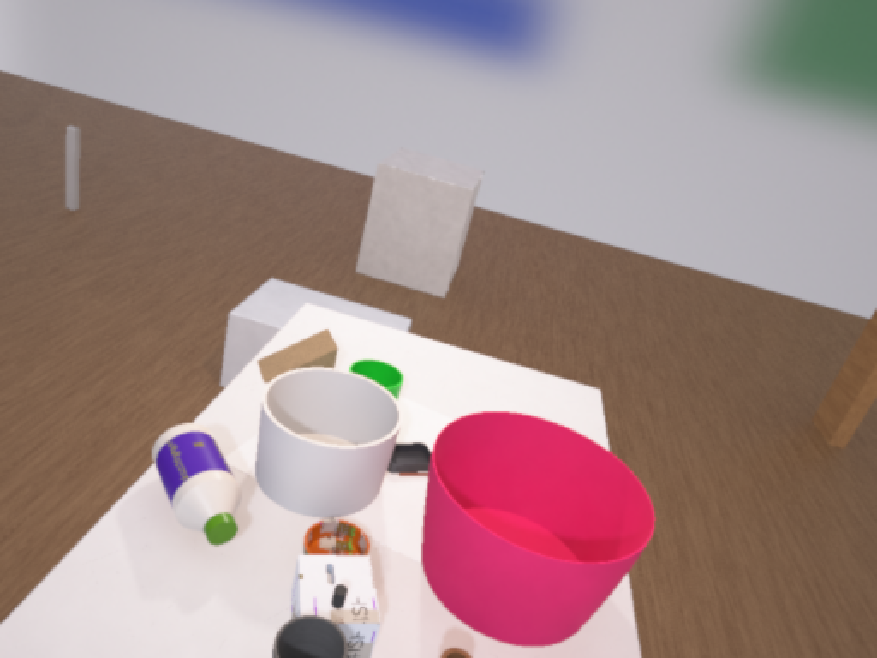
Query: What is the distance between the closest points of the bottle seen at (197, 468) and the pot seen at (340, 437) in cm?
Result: approximately 3.9 centimetres
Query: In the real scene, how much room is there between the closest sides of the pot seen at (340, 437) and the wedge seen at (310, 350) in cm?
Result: approximately 12.8 centimetres
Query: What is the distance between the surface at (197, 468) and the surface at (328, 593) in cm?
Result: approximately 19.1 centimetres
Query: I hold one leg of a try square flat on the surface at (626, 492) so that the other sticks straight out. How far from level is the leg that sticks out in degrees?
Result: approximately 6°
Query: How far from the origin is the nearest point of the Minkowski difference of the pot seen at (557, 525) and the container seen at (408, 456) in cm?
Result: approximately 7.3 centimetres
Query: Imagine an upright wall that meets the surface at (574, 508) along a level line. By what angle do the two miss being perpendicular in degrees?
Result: approximately 80°
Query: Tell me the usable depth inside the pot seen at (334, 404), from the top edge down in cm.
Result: approximately 9.6 centimetres
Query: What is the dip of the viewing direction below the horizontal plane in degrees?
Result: approximately 24°
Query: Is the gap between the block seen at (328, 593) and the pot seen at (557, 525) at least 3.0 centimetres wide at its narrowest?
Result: yes
